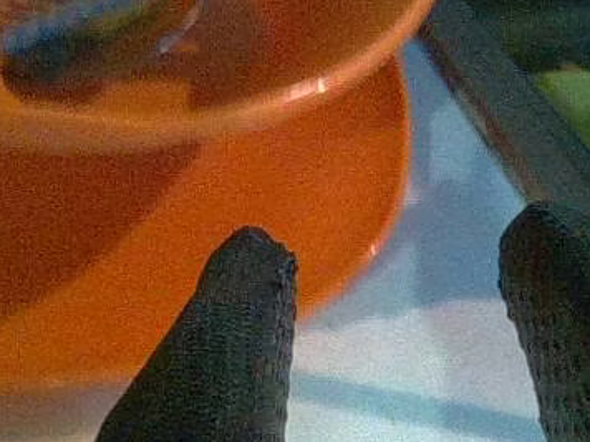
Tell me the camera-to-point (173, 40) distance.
0.197 m
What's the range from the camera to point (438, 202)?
0.192 m
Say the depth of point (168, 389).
0.066 m
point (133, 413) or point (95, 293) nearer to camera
Point (133, 413)
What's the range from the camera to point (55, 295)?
0.159 m
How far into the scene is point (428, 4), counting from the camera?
0.156 m
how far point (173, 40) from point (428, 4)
0.078 m
